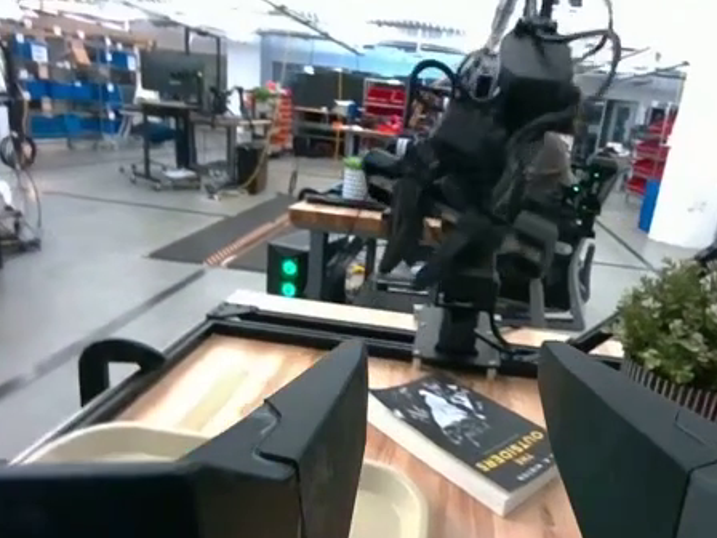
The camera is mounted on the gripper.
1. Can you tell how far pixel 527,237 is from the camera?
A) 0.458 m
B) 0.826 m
A
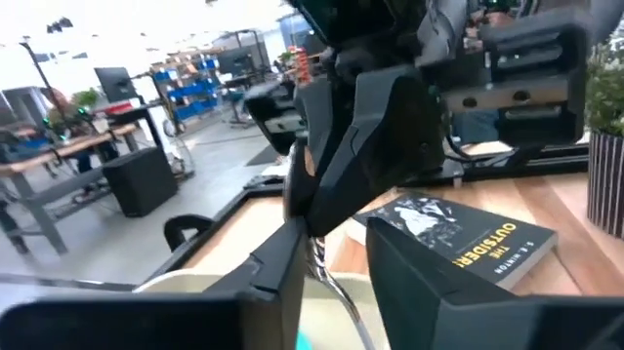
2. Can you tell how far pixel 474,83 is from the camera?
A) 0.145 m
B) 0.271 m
A
